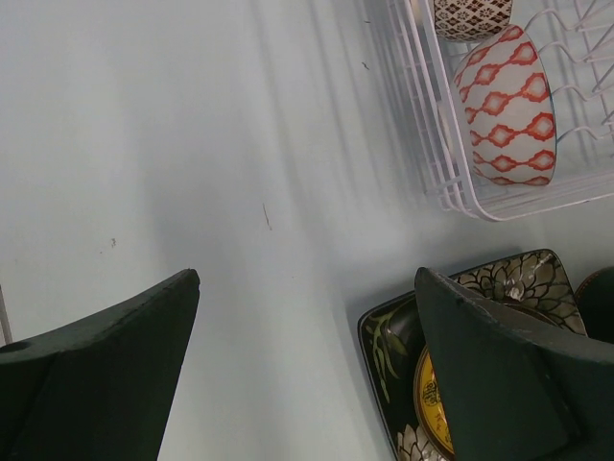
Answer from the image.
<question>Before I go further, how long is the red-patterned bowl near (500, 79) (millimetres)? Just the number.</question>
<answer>105</answer>
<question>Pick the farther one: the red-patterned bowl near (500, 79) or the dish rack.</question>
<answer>dish rack</answer>
